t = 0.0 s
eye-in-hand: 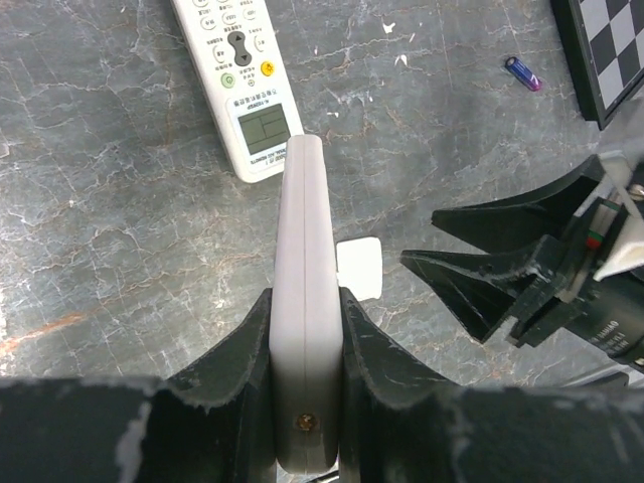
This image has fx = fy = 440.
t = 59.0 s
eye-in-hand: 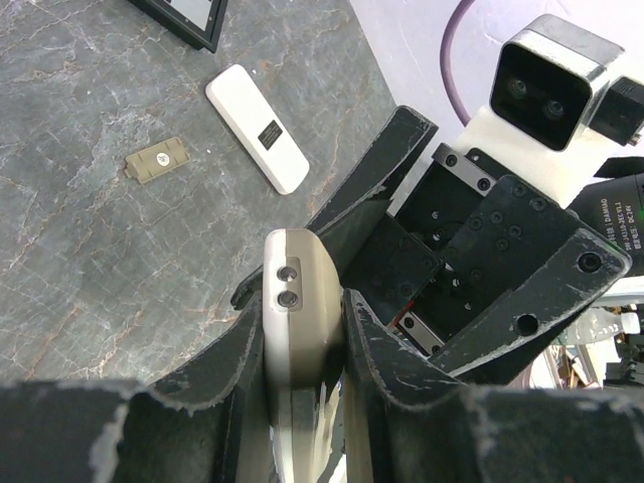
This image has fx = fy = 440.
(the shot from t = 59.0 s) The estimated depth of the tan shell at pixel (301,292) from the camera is 11.2 centimetres.
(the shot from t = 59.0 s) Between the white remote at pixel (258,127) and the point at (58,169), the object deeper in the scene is the white remote at pixel (258,127).
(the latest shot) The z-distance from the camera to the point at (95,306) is 30.3 centimetres.
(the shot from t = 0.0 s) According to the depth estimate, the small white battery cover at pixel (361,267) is 33.4 centimetres from the camera.
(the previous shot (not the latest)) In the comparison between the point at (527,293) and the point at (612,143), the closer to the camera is the point at (612,143).
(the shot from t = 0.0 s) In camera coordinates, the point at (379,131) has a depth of 32.4 centimetres.
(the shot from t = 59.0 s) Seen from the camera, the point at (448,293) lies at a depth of 20.6 centimetres.
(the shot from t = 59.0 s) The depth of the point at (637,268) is 22.4 centimetres.
